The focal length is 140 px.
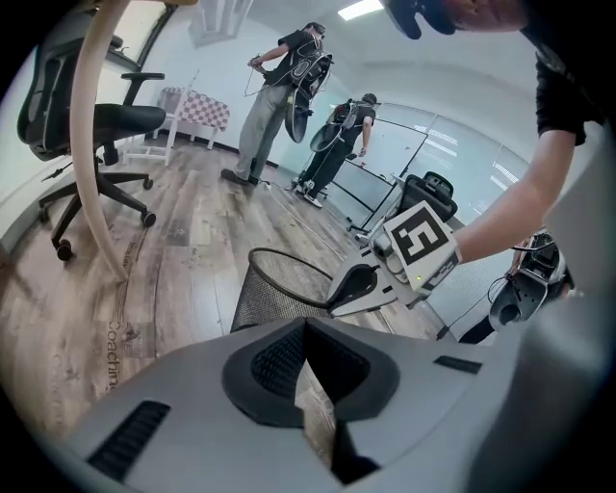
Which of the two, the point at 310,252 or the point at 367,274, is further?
the point at 310,252

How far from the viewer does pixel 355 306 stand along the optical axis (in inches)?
7.31

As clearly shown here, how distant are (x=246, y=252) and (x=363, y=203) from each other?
172.8 centimetres

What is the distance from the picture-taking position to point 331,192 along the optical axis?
2539 mm

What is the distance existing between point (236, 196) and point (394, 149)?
1.953 metres

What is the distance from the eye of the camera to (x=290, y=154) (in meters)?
2.628

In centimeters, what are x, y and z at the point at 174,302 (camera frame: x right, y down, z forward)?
(-38.8, 16.2, 33.5)

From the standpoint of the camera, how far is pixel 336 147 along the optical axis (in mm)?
1460

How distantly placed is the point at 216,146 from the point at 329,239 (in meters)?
2.584

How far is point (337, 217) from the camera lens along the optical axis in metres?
2.042

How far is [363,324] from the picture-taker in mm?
671

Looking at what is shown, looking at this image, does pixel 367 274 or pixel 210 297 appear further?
pixel 210 297

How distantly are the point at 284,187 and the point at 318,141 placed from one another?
73.4cm

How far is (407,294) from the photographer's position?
0.147 m

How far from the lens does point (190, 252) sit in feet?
1.607

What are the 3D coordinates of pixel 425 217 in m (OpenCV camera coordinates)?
(0.132, -0.035, 0.129)

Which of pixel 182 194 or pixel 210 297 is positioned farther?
pixel 182 194
